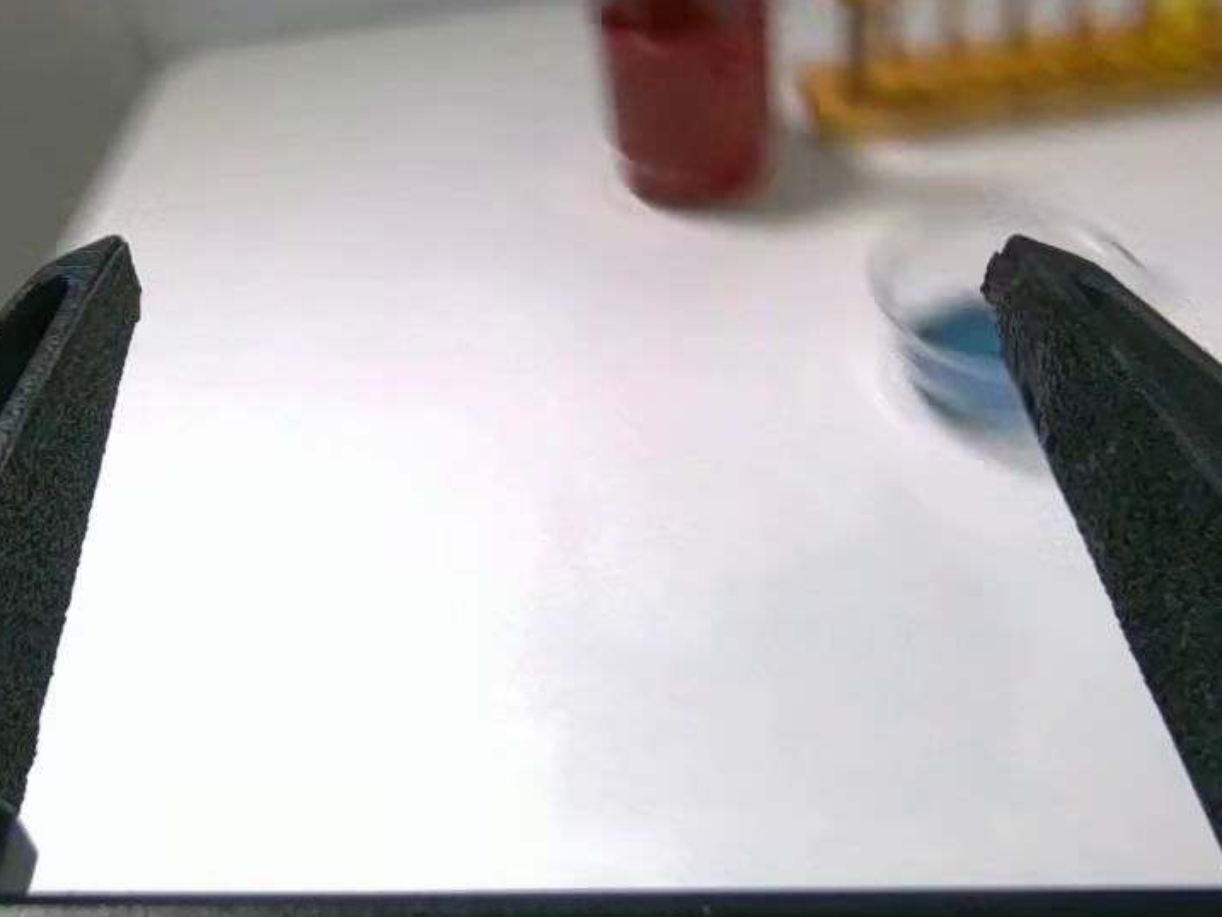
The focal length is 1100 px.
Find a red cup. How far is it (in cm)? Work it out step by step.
Position in the image: (716, 82)
Edge pixels: (609, 85), (767, 85)
Size in pixels = 767 - 609 = 158 px
Real size ~ 6.8 cm
Distance from the camera = focal length * real size / size in pixels = 1100 * 6.8 / 158 = 47.3 cm
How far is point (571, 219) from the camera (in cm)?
50.6
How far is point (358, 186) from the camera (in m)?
0.562
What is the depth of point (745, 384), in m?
0.411
